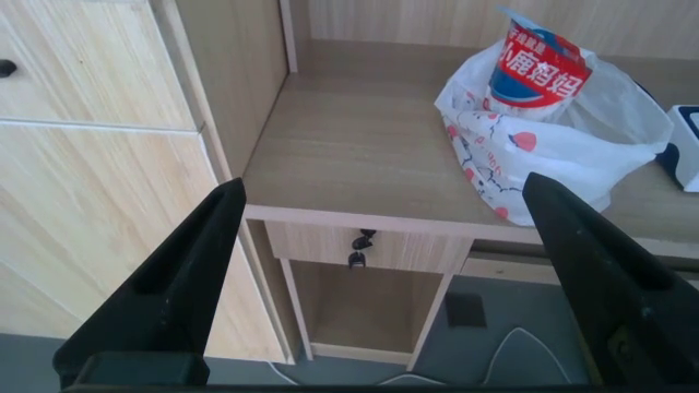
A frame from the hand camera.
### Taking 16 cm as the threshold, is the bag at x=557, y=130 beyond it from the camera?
Yes.

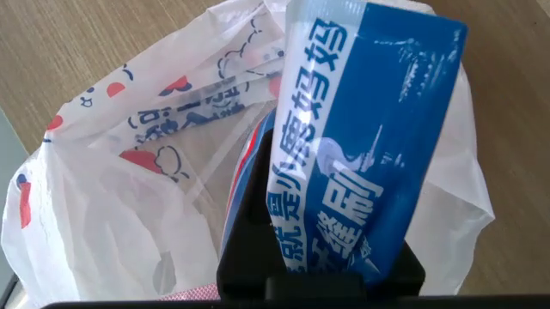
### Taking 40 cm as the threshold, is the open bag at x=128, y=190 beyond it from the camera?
No.

